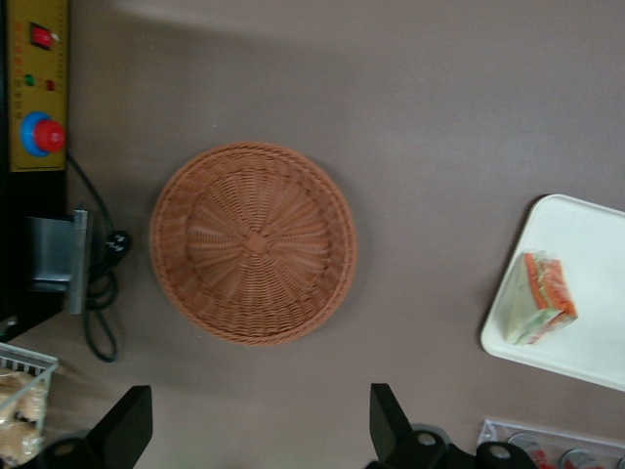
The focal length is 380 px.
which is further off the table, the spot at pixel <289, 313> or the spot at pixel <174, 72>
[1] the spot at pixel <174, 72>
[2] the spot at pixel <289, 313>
2
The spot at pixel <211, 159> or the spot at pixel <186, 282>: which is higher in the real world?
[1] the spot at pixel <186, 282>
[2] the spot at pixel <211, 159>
2
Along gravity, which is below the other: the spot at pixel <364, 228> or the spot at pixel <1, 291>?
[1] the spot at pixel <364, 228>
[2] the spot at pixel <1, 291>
1
